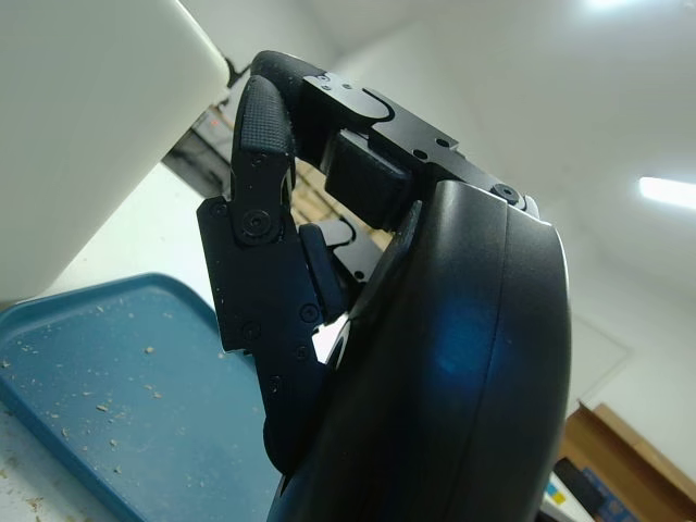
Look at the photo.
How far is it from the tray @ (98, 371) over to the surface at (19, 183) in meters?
Approximately 0.103 m.
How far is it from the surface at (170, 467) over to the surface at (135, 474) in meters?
Approximately 0.019 m.
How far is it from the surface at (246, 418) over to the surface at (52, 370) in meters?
Approximately 0.126 m.
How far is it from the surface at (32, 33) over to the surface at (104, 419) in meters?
Approximately 0.165 m.
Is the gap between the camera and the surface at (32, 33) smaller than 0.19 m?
Yes.
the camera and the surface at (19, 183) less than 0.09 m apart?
No.
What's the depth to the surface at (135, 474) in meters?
Approximately 0.153 m.
